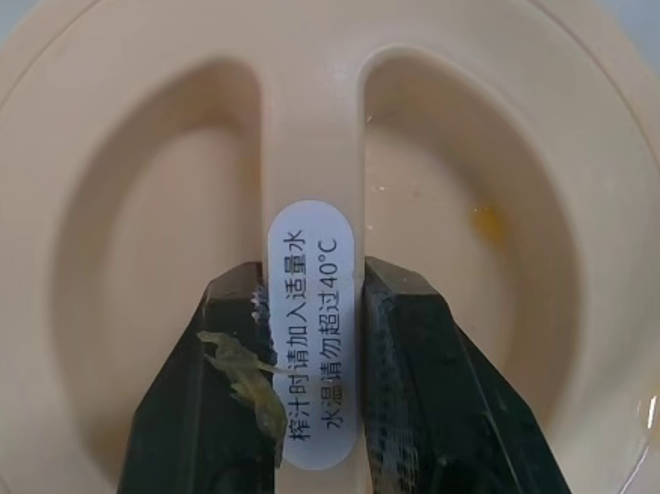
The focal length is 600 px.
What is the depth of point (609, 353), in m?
0.093
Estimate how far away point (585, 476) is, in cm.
9.1
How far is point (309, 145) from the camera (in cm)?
9.2
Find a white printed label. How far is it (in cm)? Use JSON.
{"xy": [309, 237], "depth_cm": 8.9}
